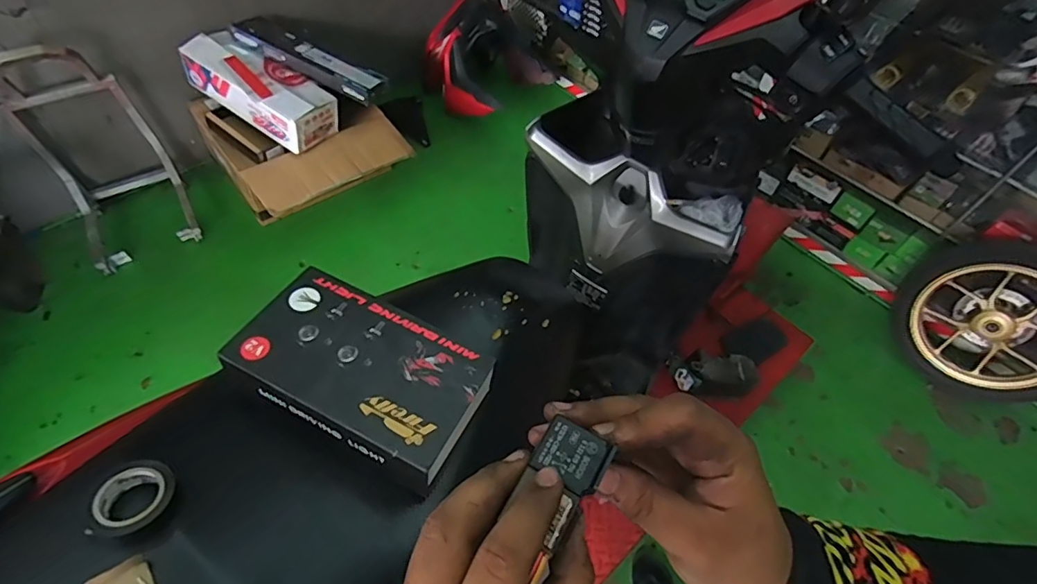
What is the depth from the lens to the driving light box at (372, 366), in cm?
48.5
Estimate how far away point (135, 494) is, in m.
0.38
